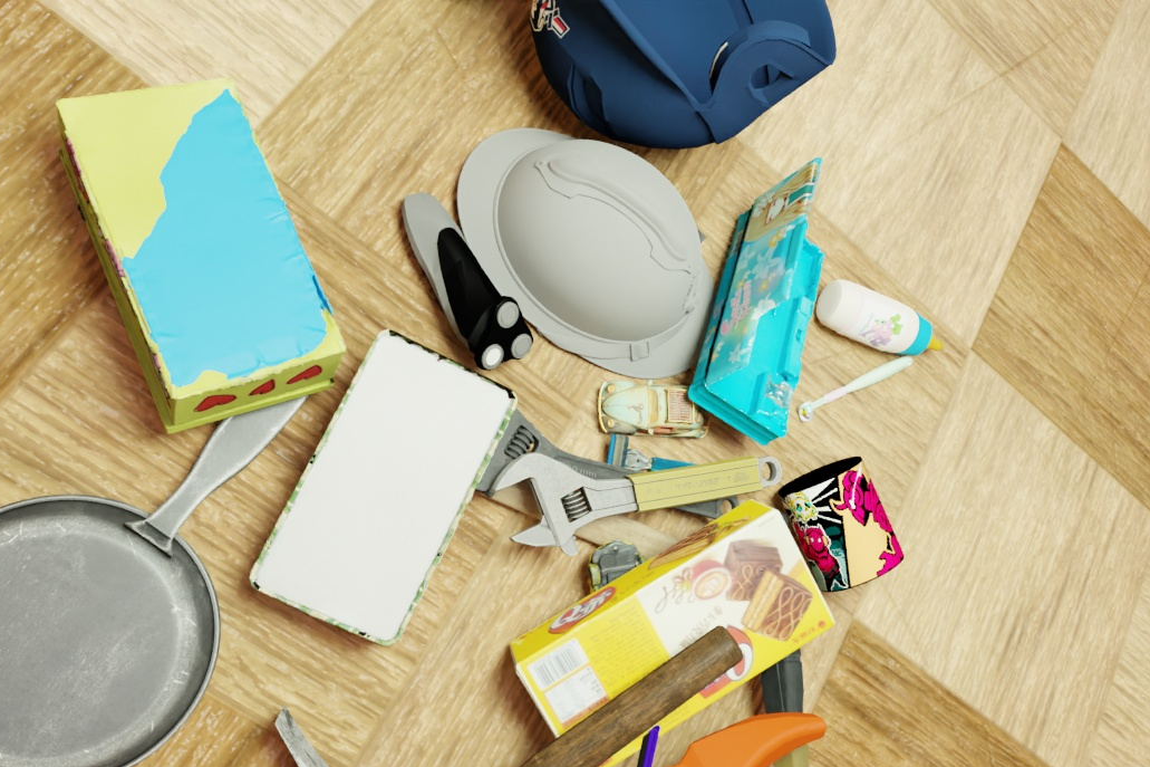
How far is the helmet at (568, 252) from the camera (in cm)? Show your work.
Edge pixels: (462, 233), (701, 233)
Actual span across the line of sight ≈ 19.9 cm
Span in pixels = 701 - 462 = 239 px
Focal length ≈ 1020 px
Distance from the camera = focal length · actual span / span in pixels = 1020 · 19.9 / 239 = 84.9 cm
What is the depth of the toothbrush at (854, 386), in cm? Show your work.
Edge pixels: (798, 417), (911, 355)
Actual span across the line of sight ≈ 12.7 cm
Span in pixels = √((911 - 798)² + (417 - 355)²) = 129 px
Distance from the camera = focal length · actual span / span in pixels = 1020 · 12.7 / 129 = 100.4 cm
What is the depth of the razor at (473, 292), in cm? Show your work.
Edge pixels: (408, 195), (520, 359)
Actual span across the line of sight ≈ 15.9 cm
Span in pixels = √((520 - 408)² + (359 - 195)²) = 199 px
Distance from the camera = focal length · actual span / span in pixels = 1020 · 15.9 / 199 = 81.5 cm
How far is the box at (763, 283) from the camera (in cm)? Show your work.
Edge pixels: (817, 157), (752, 439)
Actual span across the line of sight ≈ 25.4 cm
Span in pixels = √((817 - 752)² + (439 - 157)²) = 289 px
Distance from the camera = focal length · actual span / span in pixels = 1020 · 25.4 / 289 = 89.6 cm
